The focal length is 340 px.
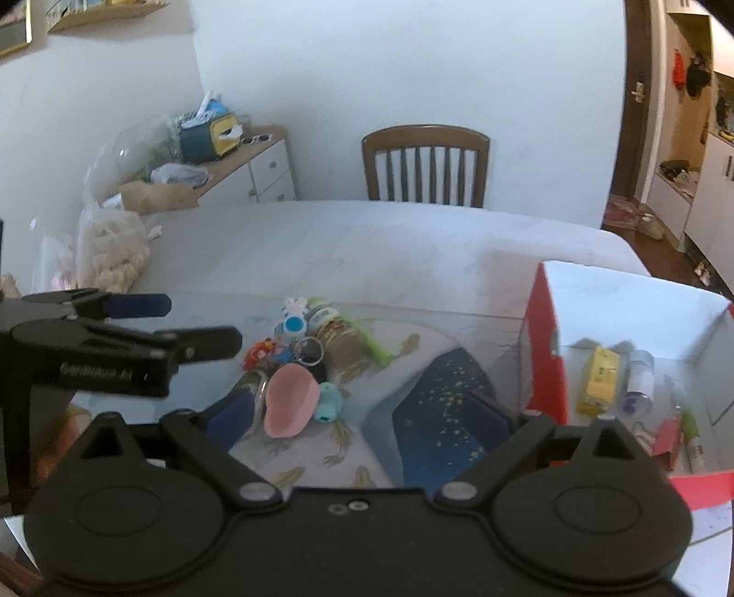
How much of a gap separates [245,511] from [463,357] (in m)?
0.331

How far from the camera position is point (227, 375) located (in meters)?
0.366

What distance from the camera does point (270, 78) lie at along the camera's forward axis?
1034 millimetres

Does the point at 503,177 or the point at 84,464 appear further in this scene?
the point at 503,177

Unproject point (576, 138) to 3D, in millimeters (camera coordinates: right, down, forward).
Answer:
(779, -633, 923)

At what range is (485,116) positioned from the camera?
98.1 centimetres

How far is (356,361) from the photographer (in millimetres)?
362

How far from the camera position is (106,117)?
26.91 inches

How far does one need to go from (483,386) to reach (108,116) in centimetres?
117.0

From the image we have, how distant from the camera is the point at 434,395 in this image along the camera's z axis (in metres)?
0.324

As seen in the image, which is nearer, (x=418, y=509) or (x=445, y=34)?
(x=418, y=509)

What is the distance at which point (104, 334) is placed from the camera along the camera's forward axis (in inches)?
5.15

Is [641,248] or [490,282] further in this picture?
[641,248]

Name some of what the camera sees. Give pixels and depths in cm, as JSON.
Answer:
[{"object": "yellow carton", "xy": [598, 379], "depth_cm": 26.8}, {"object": "white bottle", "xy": [638, 375], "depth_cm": 25.2}, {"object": "turquoise toy", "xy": [329, 402], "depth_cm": 30.8}, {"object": "light green stick", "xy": [378, 349], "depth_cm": 35.5}, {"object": "pale grey desk", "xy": [367, 239], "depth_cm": 54.7}, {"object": "box", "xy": [544, 349], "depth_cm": 24.9}]

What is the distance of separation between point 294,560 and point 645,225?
9.479 feet

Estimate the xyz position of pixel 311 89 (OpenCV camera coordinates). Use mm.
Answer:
(-178, -824, 1046)

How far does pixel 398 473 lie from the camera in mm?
269

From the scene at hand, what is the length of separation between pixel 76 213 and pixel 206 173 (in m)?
0.387
